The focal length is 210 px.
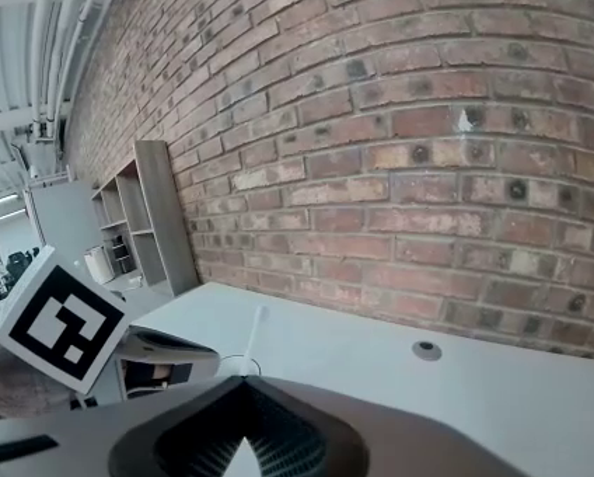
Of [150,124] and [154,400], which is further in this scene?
[150,124]

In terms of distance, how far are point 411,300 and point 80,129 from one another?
2676mm

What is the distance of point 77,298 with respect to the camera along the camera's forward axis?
0.240ft

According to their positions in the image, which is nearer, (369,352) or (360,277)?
(369,352)

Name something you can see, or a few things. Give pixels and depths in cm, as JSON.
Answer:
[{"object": "toothbrush", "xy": [252, 333], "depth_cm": 45.5}]

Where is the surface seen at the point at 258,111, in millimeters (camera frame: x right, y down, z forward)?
(-80, -310, 487)

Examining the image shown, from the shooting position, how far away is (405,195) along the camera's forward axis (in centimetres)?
39.3

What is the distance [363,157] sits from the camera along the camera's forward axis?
41.3 cm

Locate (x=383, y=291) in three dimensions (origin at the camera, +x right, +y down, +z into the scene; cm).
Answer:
(19.0, 10.8, 45.5)

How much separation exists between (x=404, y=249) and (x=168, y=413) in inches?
17.59

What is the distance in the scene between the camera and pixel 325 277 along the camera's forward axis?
517mm

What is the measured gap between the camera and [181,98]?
0.593 metres

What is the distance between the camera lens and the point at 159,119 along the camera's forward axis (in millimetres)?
678

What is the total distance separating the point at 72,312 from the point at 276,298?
562mm

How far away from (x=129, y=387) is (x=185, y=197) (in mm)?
727

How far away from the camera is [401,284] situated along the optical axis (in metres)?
0.431

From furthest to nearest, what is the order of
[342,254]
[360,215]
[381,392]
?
[342,254], [360,215], [381,392]

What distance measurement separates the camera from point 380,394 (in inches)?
11.03
